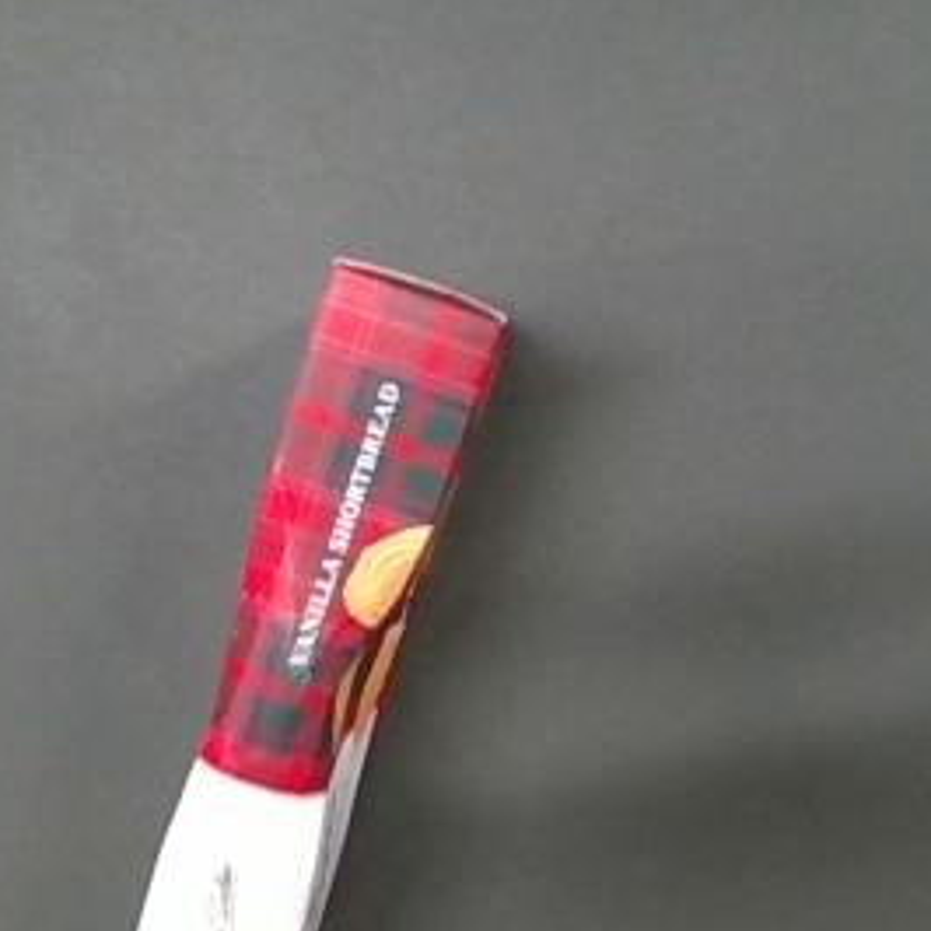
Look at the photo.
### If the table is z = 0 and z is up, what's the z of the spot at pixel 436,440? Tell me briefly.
Its height is 9.8 cm.

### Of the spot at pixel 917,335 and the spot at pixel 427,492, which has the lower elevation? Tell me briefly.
It's the spot at pixel 917,335.

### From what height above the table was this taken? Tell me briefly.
It's 40.4 cm up.

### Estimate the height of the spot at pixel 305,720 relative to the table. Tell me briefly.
Its height is 10.2 cm.

